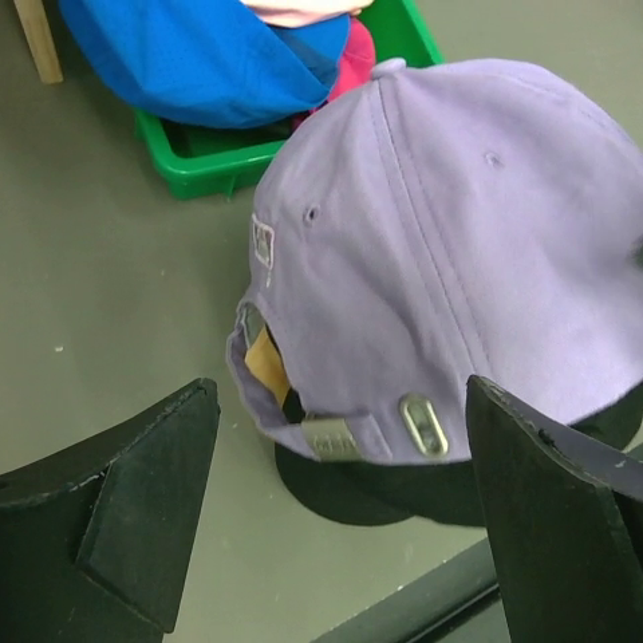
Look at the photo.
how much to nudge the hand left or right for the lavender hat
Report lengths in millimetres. Right: 34 mm.
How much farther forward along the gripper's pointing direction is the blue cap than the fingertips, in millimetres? 196 mm.
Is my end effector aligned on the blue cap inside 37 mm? No.
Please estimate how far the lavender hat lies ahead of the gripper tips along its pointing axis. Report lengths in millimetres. 48 mm.
